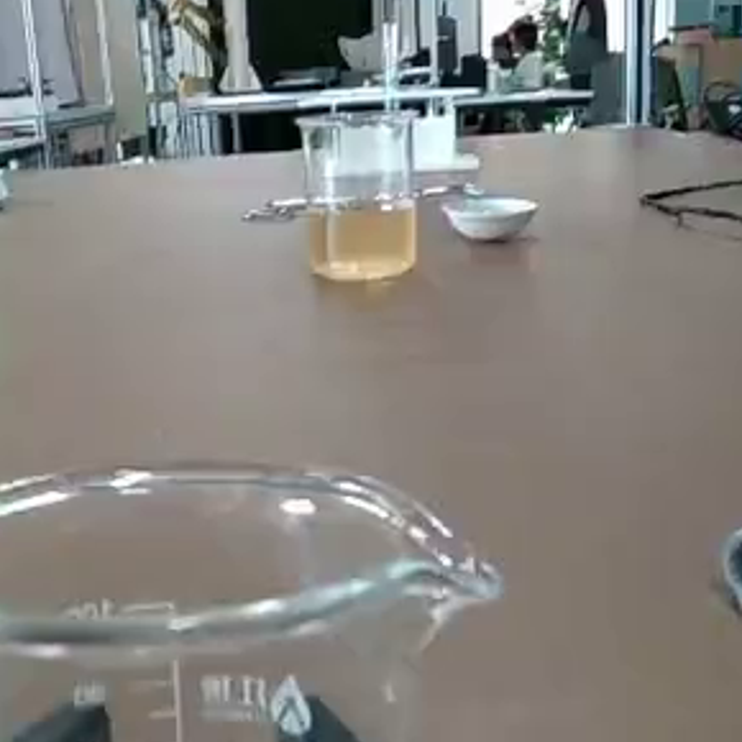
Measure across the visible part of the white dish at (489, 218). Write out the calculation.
Real span ≈ 5.8 cm
Edge pixels: (449, 218), (530, 218)
Span in pixels = 530 − 449 = 81 px
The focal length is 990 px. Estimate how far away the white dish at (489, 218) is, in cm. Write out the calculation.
Distance from the camera = focal length × real span / span in pixels = 990 × 5.8 / 81 = 70.9 cm
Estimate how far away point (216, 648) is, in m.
0.11
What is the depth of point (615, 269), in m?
0.61
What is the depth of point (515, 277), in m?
0.61
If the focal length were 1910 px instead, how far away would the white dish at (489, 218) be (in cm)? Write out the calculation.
Distance from the camera = focal length × real span / span in pixels = 1910 × 5.8 / 81 = 136.8 cm
